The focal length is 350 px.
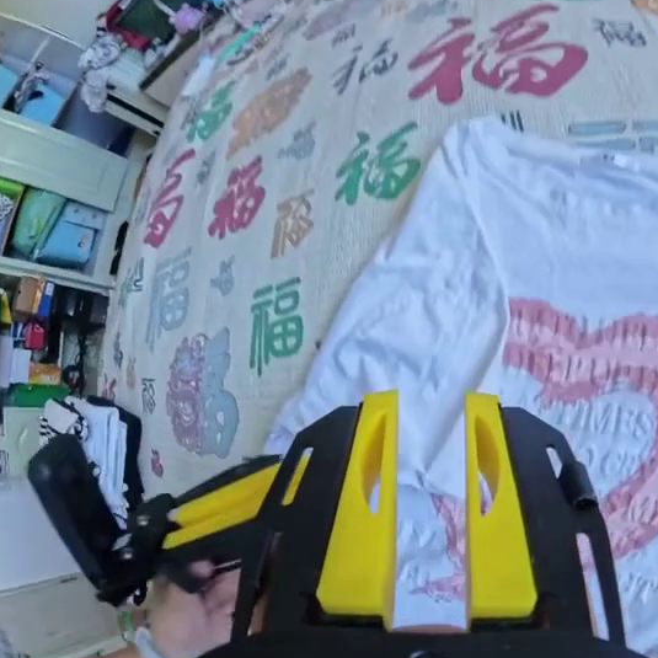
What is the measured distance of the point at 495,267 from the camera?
0.819 ft

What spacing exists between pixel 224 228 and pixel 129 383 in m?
0.343

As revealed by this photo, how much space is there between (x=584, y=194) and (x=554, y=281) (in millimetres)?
81

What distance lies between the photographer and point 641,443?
0.157 metres

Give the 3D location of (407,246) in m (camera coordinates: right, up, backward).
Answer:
(0.065, 0.073, -0.300)

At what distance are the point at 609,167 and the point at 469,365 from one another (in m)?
0.206

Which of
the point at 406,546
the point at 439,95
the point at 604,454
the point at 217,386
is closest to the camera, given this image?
the point at 604,454

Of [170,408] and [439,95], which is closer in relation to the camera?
[439,95]

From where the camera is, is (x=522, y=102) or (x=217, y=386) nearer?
(x=522, y=102)

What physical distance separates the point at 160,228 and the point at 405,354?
581mm

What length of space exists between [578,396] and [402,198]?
0.235m

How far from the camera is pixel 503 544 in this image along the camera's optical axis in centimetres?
5.5

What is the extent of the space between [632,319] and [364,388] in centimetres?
21.9

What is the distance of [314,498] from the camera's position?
7.8cm

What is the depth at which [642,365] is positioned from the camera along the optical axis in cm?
16.8

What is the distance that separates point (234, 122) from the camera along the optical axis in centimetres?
59.3

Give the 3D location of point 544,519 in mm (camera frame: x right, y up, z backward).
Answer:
(45, -40, -57)

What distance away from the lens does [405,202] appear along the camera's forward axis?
0.318m

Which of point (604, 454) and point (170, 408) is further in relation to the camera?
point (170, 408)

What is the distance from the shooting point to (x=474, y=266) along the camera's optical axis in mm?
260

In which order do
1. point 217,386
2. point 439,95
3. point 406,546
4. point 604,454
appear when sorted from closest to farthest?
point 604,454
point 406,546
point 439,95
point 217,386

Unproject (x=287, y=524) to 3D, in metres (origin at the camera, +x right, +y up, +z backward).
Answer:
(-0.012, -0.043, -0.073)

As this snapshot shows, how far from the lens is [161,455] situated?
0.521 metres
